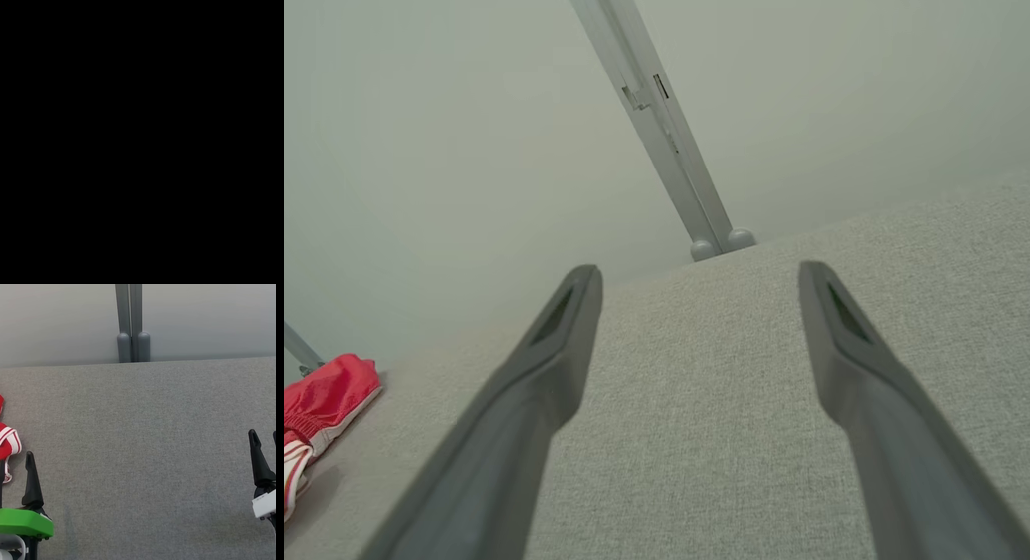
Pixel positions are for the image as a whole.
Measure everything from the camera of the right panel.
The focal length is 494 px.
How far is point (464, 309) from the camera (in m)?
0.98
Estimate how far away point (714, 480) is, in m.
0.26
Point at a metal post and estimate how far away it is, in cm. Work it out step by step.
Pixel: (632, 89)
Opposite edges: (609, 73), (655, 50)
Apparent size = sqrt((655 - 609)^2 + (73 - 50)^2) = 51 px
Real size: about 7.3 cm
Distance = focal length * real size / apparent size = 494 * 7.3 / 51 = 70.7 cm
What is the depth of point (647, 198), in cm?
78.1
